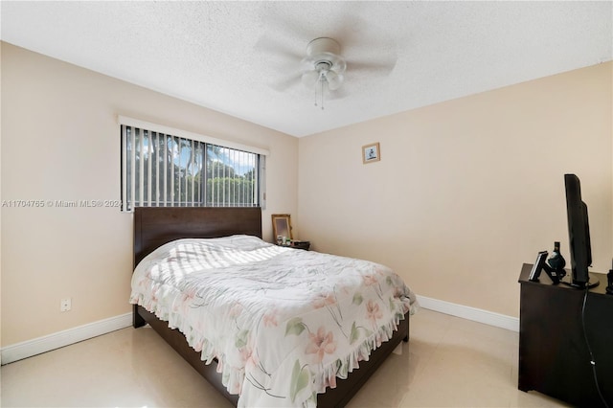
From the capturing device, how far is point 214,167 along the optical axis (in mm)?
3291

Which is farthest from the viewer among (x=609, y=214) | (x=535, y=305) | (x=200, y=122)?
(x=200, y=122)

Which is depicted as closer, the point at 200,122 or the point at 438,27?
the point at 438,27

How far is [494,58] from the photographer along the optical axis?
2.06 metres

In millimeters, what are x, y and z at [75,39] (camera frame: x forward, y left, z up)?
(1895, 1728, 1227)

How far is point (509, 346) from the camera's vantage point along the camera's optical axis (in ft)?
7.28

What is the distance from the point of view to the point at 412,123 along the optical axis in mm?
3141

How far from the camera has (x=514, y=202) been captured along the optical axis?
2.49 meters

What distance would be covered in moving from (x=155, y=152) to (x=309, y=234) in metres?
2.50

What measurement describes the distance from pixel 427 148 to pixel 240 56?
2273mm

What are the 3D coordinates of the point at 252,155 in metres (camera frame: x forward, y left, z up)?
(3.80, 0.81, 0.73)

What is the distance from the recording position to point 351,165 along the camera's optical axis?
12.2 ft

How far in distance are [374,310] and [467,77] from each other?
226cm

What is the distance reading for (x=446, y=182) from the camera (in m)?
2.90

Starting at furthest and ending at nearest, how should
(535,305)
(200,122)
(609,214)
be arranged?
(200,122) → (609,214) → (535,305)

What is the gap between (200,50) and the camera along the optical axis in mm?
1972

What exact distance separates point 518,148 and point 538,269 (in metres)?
1.33

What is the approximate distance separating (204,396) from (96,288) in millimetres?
1544

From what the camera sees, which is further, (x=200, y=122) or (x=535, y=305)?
(x=200, y=122)

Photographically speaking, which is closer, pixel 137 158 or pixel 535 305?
pixel 535 305

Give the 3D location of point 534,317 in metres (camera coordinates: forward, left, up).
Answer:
(1.64, -1.47, -0.73)

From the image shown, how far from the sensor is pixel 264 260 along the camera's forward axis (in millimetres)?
2488

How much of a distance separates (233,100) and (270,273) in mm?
2027
